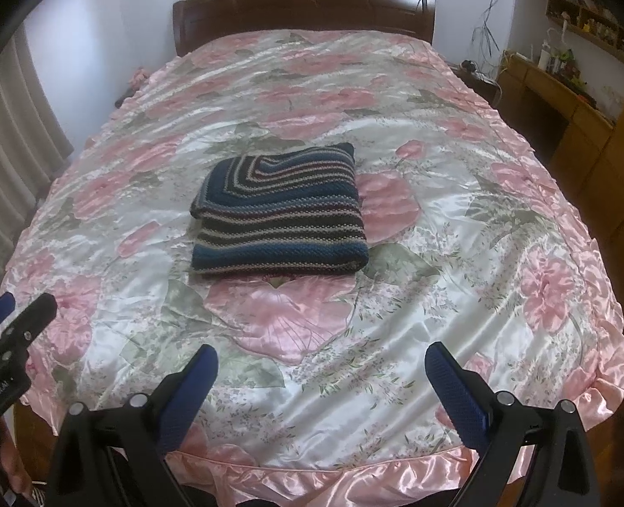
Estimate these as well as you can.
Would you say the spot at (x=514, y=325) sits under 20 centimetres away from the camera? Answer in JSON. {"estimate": false}
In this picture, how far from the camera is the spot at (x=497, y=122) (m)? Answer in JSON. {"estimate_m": 0.646}
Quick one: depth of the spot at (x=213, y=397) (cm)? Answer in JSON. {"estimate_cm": 26.7}
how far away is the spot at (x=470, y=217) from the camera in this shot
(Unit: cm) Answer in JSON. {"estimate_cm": 39.5}
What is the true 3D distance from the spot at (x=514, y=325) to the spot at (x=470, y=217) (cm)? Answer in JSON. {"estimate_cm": 20.5}
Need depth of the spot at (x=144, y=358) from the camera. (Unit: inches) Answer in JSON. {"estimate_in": 11.4}
